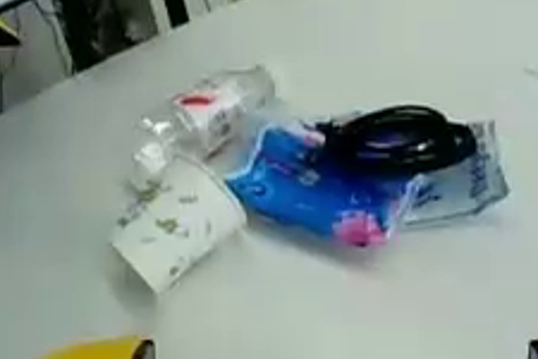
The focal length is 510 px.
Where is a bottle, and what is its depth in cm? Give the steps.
Position in the image: (194, 123)
Edges: (182, 95), (216, 153)
Size in the image = √((216 − 182)² + (153 − 95)²) = 67 px
Real size ≈ 5.8 cm
Distance from the camera = focal length × real size ÷ size in the image = 510 × 5.8 ÷ 67 = 44.1 cm
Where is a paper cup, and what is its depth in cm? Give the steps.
Position in the image: (178, 223)
Edges: (148, 192), (204, 255)
Size in the image = √((204 − 148)² + (255 − 192)²) = 84 px
Real size ≈ 5.5 cm
Distance from the camera = focal length × real size ÷ size in the image = 510 × 5.5 ÷ 84 = 33.4 cm
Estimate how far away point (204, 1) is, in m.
2.20
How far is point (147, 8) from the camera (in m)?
2.06
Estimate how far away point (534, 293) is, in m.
0.29
